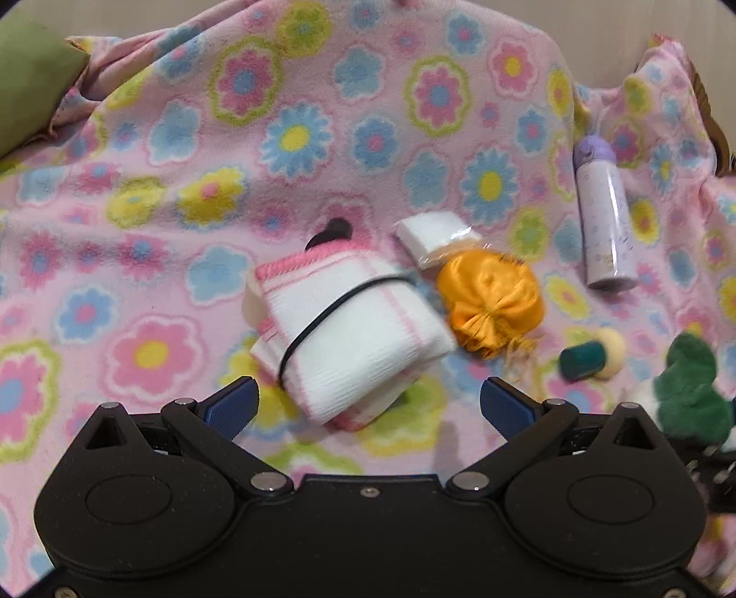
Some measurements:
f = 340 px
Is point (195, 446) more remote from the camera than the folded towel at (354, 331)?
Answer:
no
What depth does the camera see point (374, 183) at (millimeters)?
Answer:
roughly 283 mm
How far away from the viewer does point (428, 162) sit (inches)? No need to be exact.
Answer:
roughly 11 in
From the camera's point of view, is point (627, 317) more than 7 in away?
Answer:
yes
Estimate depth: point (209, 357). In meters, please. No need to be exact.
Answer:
roughly 0.17 m
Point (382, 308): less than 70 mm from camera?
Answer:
no
